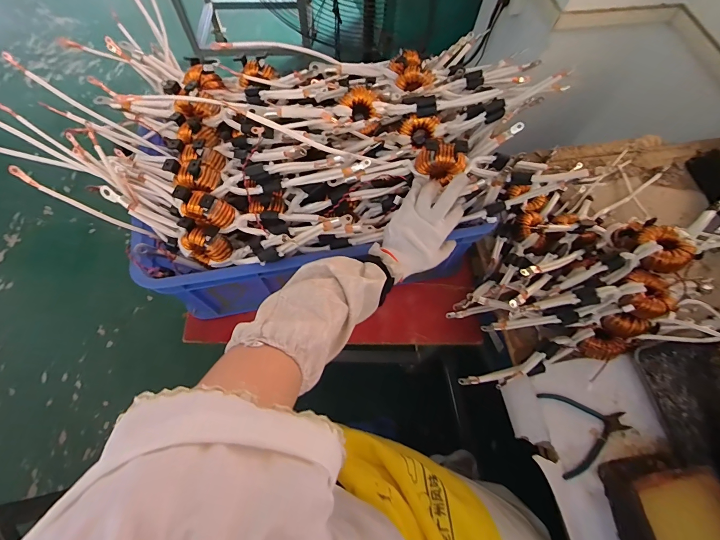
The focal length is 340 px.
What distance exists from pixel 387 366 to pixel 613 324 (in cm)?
124.2

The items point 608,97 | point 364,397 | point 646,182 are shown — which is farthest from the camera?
point 364,397

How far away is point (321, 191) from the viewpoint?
582 millimetres

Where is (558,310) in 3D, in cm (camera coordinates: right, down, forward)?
(33.5, 6.9, 57.3)

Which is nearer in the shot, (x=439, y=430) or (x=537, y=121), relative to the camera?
(x=439, y=430)

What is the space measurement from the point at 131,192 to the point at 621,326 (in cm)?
83.6

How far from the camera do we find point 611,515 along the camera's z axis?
50.9 centimetres

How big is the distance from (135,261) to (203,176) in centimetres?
17.0

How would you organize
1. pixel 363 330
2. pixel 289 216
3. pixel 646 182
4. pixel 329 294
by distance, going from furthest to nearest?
pixel 646 182 → pixel 363 330 → pixel 289 216 → pixel 329 294

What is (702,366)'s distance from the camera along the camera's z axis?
0.613 metres

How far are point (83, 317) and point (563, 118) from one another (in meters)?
2.182

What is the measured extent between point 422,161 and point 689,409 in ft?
2.018

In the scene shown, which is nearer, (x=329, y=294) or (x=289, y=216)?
(x=329, y=294)

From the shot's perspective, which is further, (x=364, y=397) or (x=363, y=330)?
(x=364, y=397)

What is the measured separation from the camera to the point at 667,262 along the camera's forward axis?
1.771ft

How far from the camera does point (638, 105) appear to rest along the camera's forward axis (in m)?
1.127

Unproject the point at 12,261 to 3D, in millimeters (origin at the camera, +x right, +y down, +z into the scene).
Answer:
(-1607, -40, 1571)

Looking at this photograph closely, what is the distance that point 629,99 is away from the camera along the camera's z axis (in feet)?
3.789

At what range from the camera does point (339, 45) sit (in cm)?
126.6

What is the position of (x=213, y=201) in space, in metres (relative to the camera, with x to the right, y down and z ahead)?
(-0.220, -0.104, 0.512)

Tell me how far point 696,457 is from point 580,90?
127.1 cm

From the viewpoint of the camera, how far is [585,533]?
1.665 ft

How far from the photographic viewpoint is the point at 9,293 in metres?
1.522
